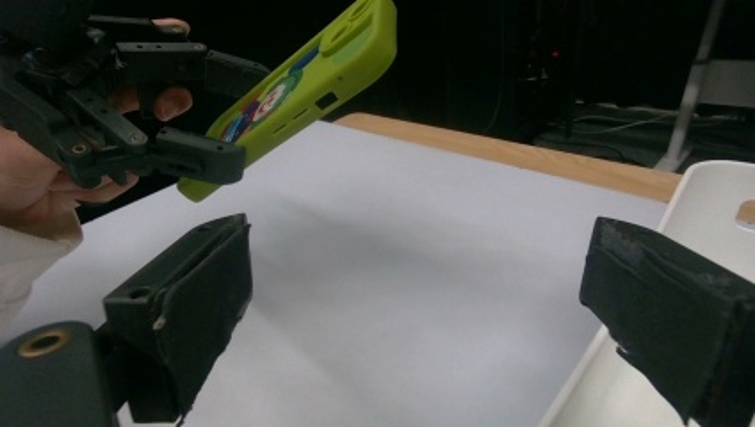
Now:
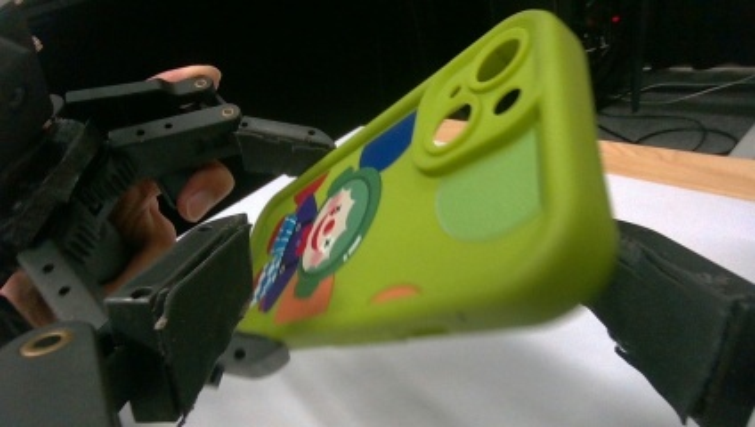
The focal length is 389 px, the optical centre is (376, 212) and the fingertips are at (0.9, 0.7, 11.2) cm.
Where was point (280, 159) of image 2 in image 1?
[232, 80]
